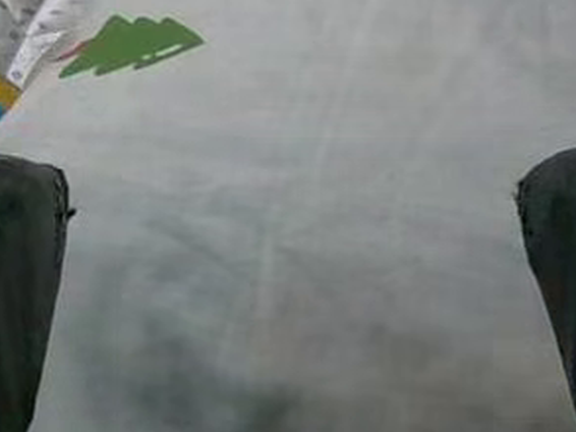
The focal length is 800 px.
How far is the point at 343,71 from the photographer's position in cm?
23.8

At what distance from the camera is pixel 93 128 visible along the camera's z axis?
0.781 ft

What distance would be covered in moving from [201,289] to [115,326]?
2.9 cm

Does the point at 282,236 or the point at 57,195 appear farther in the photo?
the point at 282,236

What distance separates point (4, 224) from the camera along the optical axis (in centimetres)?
7.5

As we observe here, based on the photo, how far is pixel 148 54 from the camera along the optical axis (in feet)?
0.830

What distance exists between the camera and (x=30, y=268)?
0.085 m

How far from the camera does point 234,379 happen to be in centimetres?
22.8

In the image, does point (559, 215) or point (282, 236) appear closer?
point (559, 215)

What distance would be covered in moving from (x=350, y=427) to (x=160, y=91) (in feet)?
0.364

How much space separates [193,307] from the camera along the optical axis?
8.92 inches

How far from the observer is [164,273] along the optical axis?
0.746 ft

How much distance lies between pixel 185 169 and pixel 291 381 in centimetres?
6.6

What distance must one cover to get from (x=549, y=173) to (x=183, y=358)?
15.2cm

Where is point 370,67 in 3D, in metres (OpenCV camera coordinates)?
(0.025, -0.045, 0.239)

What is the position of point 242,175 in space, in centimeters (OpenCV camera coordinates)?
(-1.3, -1.2, 22.7)

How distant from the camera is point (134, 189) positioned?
0.231 metres

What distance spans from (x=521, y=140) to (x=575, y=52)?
41 mm

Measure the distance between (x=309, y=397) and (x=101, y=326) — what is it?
63 mm

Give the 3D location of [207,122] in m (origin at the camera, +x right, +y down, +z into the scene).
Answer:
(-0.024, -0.028, 0.234)
